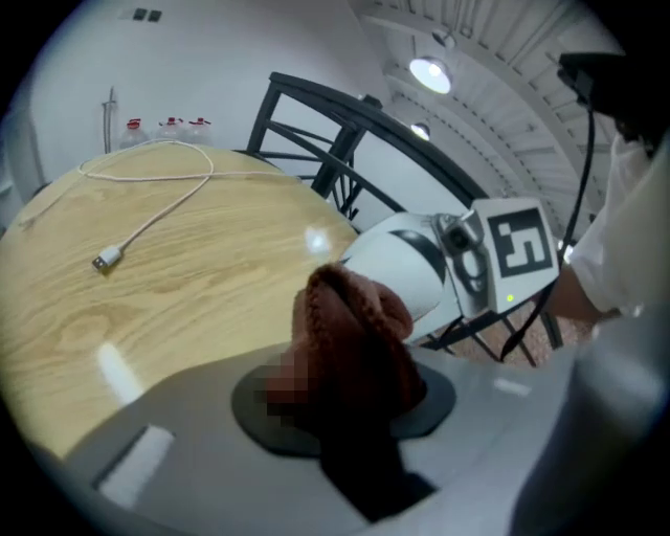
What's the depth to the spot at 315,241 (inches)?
8.8 inches
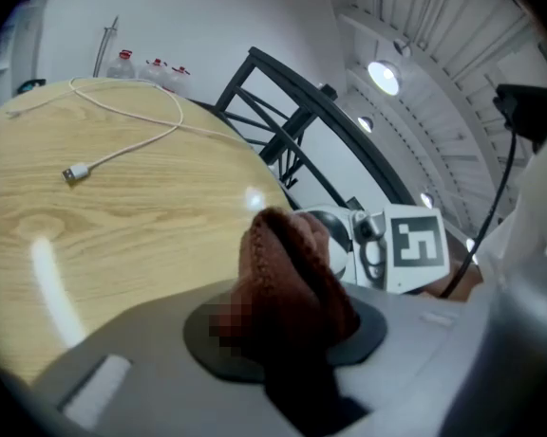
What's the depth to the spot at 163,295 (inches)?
3.9 inches
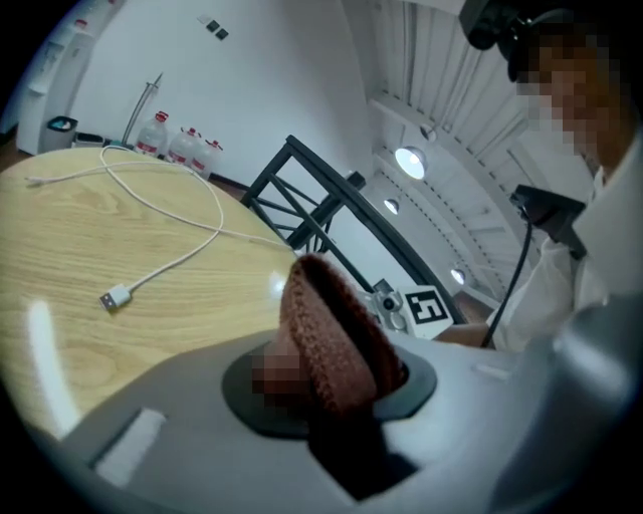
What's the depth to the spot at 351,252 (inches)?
152.1 inches
